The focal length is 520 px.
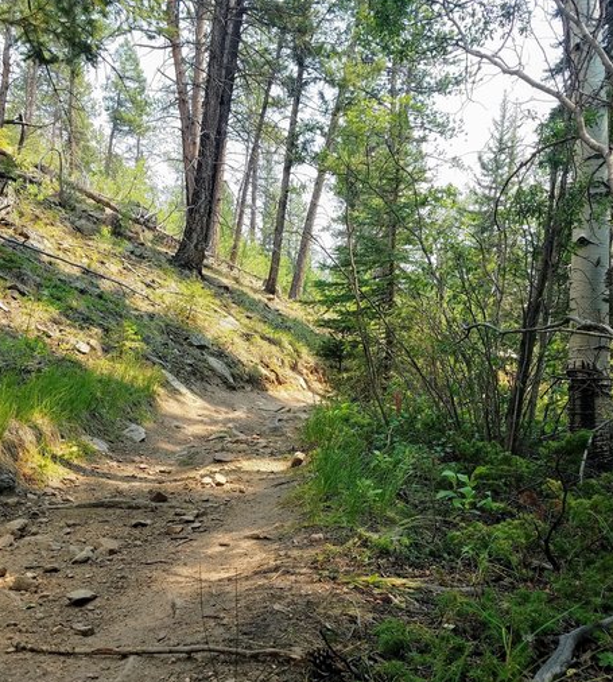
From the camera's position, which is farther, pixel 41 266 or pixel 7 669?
pixel 41 266

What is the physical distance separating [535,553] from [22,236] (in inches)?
339

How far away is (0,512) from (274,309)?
1332 cm

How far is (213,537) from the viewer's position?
145 inches

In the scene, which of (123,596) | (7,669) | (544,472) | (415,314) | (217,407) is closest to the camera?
(7,669)

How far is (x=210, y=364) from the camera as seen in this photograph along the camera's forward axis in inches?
390

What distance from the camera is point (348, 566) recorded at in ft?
9.21

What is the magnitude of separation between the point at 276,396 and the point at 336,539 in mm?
8025

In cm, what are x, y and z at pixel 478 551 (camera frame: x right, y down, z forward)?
(94, 115, 290)

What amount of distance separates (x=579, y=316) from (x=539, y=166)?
136 cm

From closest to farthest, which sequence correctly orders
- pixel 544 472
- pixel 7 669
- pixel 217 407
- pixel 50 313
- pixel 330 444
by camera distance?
1. pixel 7 669
2. pixel 544 472
3. pixel 330 444
4. pixel 50 313
5. pixel 217 407

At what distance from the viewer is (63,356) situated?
21.5ft

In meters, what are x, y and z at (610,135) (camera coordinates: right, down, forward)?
(2.44, -1.65, 4.20)

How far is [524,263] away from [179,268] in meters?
9.65

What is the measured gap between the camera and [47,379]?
5.40 m

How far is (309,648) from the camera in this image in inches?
79.6

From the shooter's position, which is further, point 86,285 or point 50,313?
point 86,285

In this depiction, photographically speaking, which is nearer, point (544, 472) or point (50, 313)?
point (544, 472)

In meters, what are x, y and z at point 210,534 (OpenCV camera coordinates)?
(-0.69, 1.39, 3.76)

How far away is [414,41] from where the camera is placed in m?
5.07

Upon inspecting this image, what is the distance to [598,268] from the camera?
4.62 m

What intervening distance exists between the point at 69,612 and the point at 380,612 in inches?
64.1

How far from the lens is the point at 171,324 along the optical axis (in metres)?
10.1
